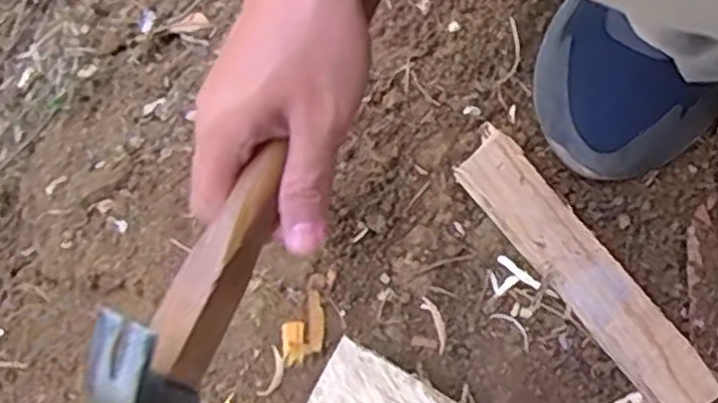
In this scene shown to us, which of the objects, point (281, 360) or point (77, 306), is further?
point (77, 306)

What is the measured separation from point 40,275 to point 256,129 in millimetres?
471

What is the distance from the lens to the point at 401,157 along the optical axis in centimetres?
49.7

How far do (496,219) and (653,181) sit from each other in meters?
0.10

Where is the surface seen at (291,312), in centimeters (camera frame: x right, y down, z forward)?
(-4.3, 7.1, 49.1)

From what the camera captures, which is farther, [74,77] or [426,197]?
[74,77]

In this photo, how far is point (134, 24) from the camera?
28.14 inches

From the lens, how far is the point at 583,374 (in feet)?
1.43

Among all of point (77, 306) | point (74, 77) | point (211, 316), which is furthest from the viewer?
point (74, 77)

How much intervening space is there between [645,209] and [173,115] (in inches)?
14.92

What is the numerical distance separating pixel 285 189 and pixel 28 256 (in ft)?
1.62

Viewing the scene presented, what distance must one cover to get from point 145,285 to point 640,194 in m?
0.36

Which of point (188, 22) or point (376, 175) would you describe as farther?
point (188, 22)

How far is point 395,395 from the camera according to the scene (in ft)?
1.32

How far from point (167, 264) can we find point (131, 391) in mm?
273

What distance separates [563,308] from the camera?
1.443ft

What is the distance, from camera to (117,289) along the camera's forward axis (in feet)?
1.97

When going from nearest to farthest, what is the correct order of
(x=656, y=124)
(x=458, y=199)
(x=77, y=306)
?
1. (x=656, y=124)
2. (x=458, y=199)
3. (x=77, y=306)

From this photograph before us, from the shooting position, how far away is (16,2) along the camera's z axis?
974 millimetres

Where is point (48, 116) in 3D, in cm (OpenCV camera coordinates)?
(-30.1, -8.4, 74.5)

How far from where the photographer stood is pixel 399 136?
50.3cm

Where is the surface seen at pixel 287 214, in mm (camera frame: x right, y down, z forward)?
(-32, 6, 338)

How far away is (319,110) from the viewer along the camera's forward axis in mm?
322
